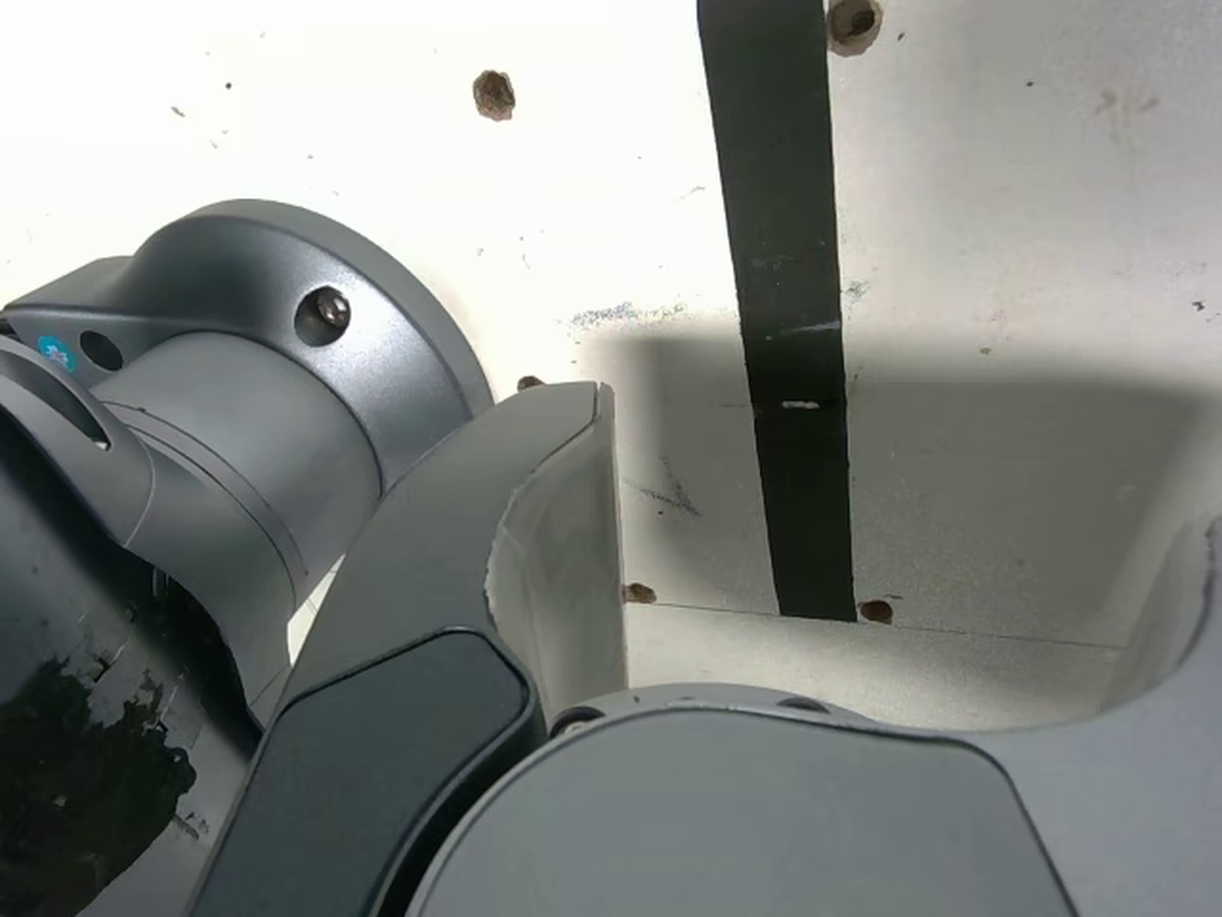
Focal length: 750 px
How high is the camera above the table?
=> 13.8 centimetres
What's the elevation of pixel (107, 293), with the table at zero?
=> 2.0 centimetres
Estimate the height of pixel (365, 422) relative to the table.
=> 2.1 centimetres
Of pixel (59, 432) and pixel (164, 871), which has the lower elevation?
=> Pixel (59, 432)
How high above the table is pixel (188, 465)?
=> 5.9 centimetres
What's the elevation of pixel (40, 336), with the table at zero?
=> 2.8 centimetres
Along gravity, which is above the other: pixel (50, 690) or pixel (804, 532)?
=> Pixel (50, 690)
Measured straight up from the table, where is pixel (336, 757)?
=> 11.3 centimetres
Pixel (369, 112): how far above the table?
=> 0.0 centimetres
